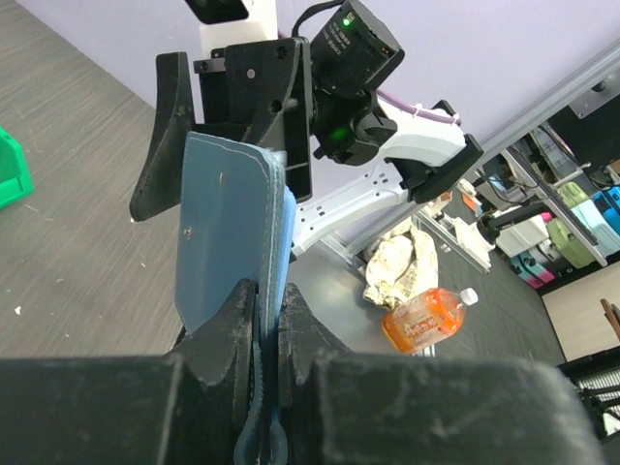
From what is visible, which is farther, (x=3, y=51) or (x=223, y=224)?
(x=3, y=51)

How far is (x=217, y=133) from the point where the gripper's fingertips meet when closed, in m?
0.180

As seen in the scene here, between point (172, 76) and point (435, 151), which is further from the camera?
point (435, 151)

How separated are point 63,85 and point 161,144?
589mm

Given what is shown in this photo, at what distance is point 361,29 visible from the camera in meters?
0.305

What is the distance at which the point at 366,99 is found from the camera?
371 mm

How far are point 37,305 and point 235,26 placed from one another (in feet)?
1.357

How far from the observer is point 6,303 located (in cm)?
45.4

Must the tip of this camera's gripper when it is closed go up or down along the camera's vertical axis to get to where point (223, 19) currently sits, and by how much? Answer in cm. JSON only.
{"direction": "up", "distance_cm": 16.1}

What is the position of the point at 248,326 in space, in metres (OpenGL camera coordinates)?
(-0.014, -0.022, -0.097)

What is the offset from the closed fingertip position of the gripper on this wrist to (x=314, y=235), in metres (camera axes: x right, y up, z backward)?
(0.022, 0.014, -0.481)

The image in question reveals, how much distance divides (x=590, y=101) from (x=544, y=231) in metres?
4.046

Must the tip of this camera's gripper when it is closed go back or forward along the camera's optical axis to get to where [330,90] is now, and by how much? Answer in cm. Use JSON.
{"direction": "forward", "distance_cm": 19.3}

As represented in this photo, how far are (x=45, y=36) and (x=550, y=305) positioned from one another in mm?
5266

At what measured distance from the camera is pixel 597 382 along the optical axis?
11.819 ft

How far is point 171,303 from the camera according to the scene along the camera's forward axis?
61.1 cm

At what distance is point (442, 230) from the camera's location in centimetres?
149.4

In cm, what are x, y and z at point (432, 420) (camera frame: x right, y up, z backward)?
(0.9, -1.4, -3.2)

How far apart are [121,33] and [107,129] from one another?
0.205 m

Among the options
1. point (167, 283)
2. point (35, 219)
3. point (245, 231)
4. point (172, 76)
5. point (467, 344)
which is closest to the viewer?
point (245, 231)

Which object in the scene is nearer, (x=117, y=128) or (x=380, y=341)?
(x=117, y=128)

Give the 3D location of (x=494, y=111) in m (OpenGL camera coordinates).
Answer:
(0.333, 0.219, -0.792)

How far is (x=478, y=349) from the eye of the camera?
3284mm

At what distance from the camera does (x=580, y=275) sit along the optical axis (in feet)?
15.419

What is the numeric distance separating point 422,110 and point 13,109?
0.601 metres

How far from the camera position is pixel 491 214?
1.497 metres

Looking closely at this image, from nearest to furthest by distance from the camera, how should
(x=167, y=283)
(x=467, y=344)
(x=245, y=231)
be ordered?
(x=245, y=231) → (x=167, y=283) → (x=467, y=344)
